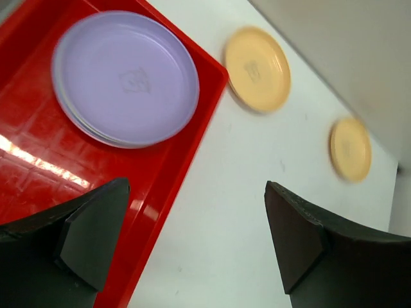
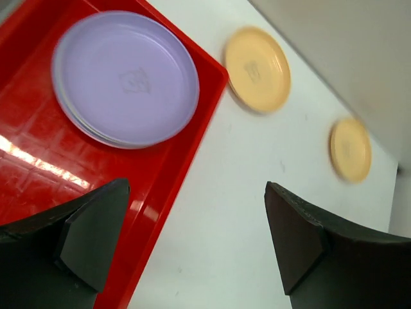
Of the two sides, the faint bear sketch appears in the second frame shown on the left.
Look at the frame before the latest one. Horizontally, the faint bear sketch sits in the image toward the left.
